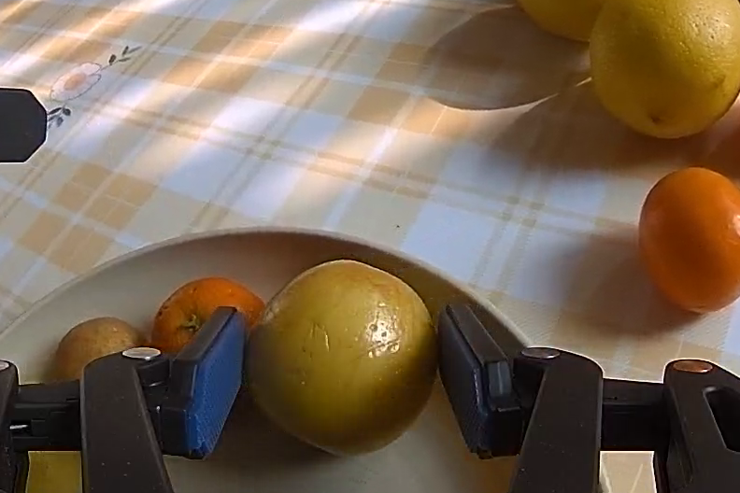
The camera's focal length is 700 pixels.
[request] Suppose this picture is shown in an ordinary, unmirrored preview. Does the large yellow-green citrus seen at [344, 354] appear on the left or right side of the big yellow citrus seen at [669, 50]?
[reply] Left.
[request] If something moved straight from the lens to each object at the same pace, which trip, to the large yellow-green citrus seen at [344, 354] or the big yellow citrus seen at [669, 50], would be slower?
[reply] The big yellow citrus.
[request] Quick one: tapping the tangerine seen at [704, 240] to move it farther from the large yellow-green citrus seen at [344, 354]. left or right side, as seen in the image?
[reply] Left.
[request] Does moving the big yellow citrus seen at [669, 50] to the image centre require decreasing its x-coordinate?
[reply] Yes.
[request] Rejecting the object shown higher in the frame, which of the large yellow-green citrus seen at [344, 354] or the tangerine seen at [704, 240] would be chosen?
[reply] The large yellow-green citrus.
